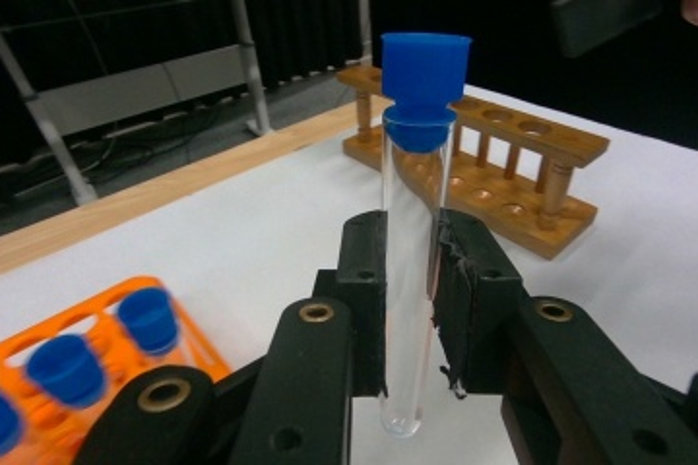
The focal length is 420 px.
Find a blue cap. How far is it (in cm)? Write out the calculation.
Position in the image: (66, 372)
Edges: (43, 344), (97, 399)
Span in pixels = sqrt((97 - 43)**2 + (399 - 344)**2) = 77 px
True span ~ 2.2 cm
Distance = focal length * true span / span in pixels = 420 * 2.2 / 77 = 12.0 cm
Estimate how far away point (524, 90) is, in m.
1.102
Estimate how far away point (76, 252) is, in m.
0.335
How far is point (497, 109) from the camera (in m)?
0.315
